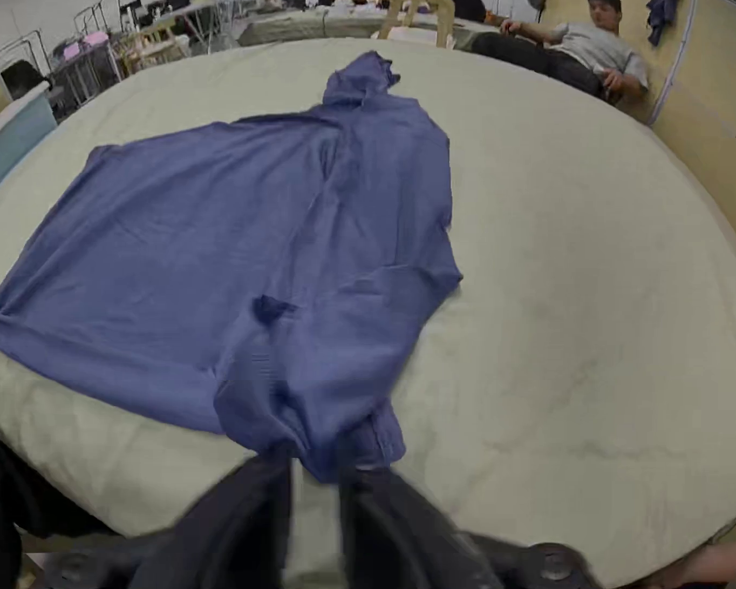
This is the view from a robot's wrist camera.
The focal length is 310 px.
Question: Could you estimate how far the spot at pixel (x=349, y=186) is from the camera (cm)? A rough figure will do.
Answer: The depth is 26cm.

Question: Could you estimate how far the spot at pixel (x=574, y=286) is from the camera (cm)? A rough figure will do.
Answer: The depth is 22cm.

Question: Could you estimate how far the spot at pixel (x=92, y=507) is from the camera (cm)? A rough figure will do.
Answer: The depth is 11cm.

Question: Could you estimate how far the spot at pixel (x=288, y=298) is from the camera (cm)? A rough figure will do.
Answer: The depth is 19cm.

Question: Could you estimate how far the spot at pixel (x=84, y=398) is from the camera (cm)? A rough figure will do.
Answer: The depth is 15cm.

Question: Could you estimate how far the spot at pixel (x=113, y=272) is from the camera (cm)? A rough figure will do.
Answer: The depth is 21cm.

